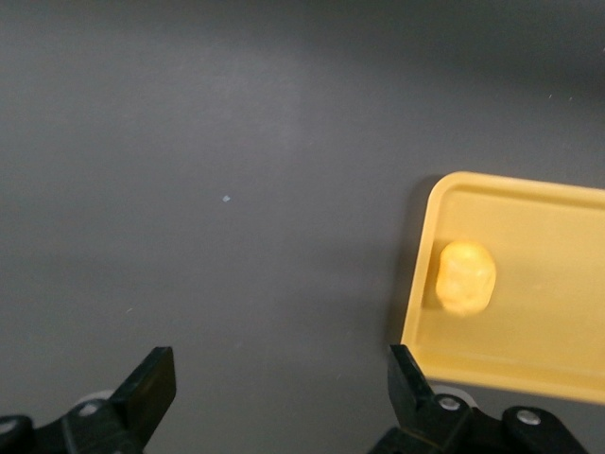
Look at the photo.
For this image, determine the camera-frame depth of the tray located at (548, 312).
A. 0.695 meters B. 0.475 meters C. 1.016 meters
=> B
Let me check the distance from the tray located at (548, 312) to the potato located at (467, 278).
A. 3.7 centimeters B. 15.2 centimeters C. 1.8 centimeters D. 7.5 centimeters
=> B
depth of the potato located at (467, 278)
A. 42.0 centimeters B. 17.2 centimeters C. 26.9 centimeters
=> A
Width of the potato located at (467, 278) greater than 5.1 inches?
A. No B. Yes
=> A
